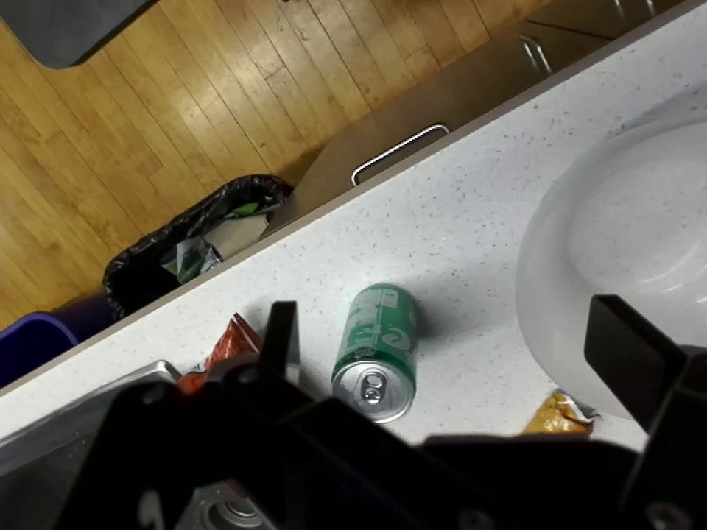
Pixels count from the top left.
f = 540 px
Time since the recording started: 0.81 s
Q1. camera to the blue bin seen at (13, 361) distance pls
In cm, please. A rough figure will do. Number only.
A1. 130

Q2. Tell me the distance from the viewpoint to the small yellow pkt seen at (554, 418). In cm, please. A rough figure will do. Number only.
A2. 45

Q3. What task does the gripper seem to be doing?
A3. Possibly picking up items from a counter

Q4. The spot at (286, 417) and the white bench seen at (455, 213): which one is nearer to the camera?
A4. spot at (286, 417)

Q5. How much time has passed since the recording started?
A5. 0.81 s

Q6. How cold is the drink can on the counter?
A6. Can't tell from the photo

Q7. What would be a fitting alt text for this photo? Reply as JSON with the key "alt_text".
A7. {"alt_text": "View past a black gripper of a speckled white counter with a drink can, snack wrappers and a translucent bowl, above a wooden floor with bins"}

